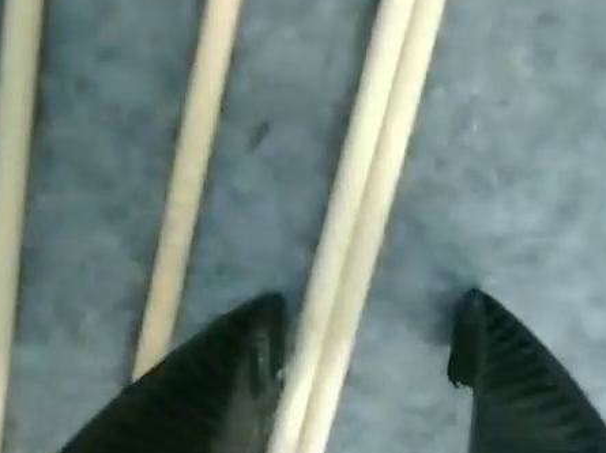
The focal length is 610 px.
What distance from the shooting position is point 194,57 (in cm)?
12.8

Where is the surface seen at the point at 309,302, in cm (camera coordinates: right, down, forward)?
(0.2, 1.7, 13.7)

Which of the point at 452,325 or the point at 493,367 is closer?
the point at 493,367

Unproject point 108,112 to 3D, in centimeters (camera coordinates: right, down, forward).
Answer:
(-4.1, -2.4, 13.1)

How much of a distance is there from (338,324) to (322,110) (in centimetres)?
4.7

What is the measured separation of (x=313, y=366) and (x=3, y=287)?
7.0cm

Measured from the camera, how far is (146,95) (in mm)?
130

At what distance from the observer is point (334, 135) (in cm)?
13.1

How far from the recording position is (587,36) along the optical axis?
0.121m

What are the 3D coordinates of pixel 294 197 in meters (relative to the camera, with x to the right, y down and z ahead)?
(-0.002, -0.006, 0.134)

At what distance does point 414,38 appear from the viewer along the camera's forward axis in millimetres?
122

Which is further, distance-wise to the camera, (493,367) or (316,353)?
(316,353)

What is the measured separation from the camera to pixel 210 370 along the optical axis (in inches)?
4.26

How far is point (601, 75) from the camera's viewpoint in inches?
4.84

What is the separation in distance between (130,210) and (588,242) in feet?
0.328

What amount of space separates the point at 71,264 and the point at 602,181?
4.59 inches

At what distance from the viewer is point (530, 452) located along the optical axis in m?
0.085

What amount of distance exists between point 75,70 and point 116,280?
4.6 centimetres

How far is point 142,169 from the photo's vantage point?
0.134 meters
